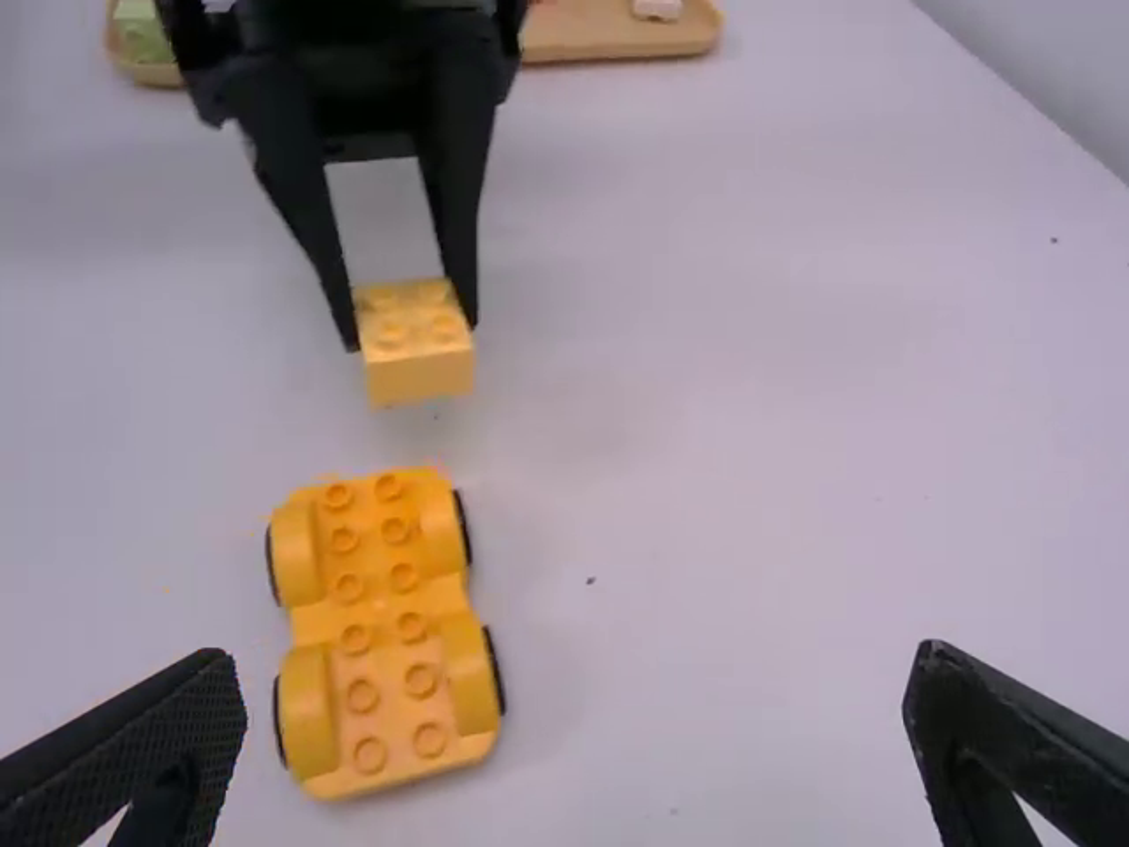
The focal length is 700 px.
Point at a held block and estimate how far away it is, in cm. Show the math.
Location: (417, 362)
Opposite edges: (360, 348), (472, 334)
Apparent span = sqrt((472 - 360)**2 + (348 - 334)**2) = 113 px
Physical span ~ 3.2 cm
Distance = focal length * physical span / apparent span = 700 * 3.2 / 113 = 19.8 cm
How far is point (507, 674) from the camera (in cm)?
21.7
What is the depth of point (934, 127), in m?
0.440
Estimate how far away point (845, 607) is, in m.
0.241
